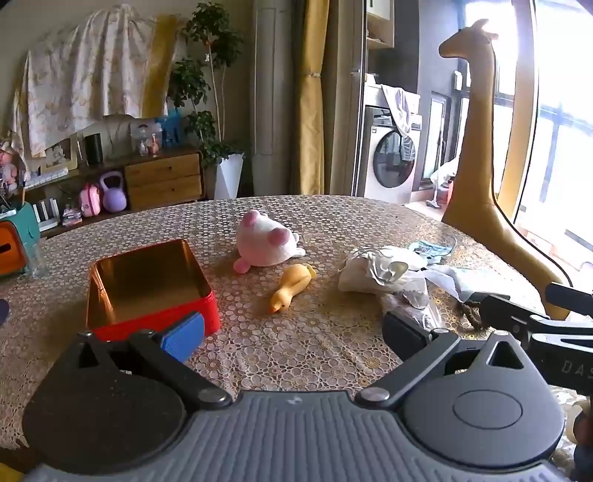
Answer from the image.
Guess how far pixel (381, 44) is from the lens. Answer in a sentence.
It's roughly 1.9 m from the lens.

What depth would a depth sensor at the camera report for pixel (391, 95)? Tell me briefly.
1.8 m or so.

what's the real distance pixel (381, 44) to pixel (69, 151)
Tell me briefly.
Approximately 2.7 m.

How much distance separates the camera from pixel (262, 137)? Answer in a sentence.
I'd estimate 1.8 m.

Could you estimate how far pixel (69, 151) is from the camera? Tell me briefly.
1.4 m.

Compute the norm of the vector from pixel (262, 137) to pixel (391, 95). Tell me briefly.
approx 1.0 m

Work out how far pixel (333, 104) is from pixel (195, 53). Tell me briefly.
About 1.0 m.

